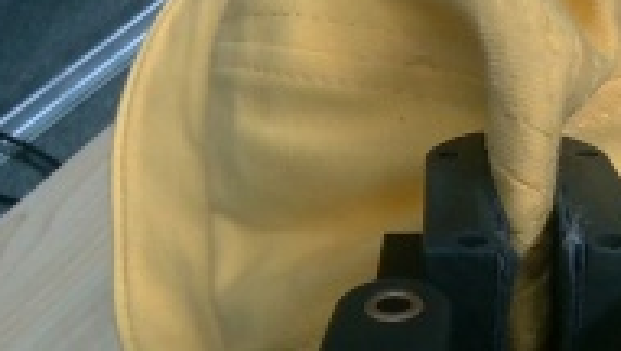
Q: Find which of pixel (34, 17) and pixel (242, 50) lies farther from the camera.
A: pixel (34, 17)
Q: Under 72 cm from the camera, pixel (95, 206)? Return a boolean.
A: true
Q: Could you estimate how far pixel (518, 134) is from the camera? In cm, please.
A: 8.7
Q: Checking: how far is pixel (356, 164) from my camera right now? In cm, please.
A: 14.1
